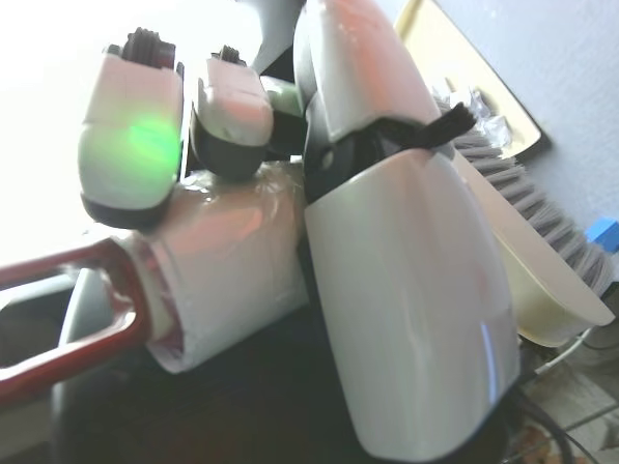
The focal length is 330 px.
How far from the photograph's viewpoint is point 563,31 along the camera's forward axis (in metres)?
0.216

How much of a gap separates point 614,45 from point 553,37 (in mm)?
42

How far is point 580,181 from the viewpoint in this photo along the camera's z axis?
0.971 ft

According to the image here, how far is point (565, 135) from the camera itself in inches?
10.76

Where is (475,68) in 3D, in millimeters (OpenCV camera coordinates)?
(156, -153, 306)

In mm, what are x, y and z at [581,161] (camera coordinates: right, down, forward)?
(237, -62, 277)

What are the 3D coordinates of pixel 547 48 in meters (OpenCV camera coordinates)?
(0.175, -0.136, 0.234)

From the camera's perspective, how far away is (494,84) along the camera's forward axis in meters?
0.299

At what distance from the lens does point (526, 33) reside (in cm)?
24.1

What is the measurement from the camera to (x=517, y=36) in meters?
0.249

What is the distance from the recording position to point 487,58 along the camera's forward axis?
288mm

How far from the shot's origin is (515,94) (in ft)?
0.946

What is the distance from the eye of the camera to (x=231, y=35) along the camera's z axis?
556 millimetres
